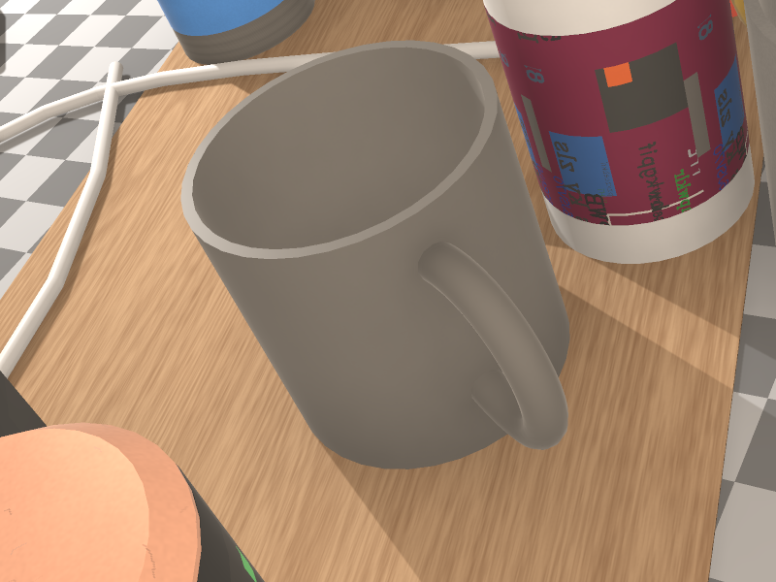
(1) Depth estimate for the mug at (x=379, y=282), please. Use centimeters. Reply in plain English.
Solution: The mug at (x=379, y=282) sits about 24.9 cm away.
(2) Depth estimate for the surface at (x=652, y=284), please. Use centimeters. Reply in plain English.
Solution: The surface at (x=652, y=284) sits about 31.2 cm away.
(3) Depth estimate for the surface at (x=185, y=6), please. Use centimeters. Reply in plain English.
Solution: The surface at (x=185, y=6) sits about 46.3 cm away.
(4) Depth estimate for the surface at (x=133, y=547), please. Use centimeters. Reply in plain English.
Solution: The surface at (x=133, y=547) sits about 12.5 cm away.
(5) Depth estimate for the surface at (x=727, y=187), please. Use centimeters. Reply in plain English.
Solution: The surface at (x=727, y=187) sits about 30.9 cm away.
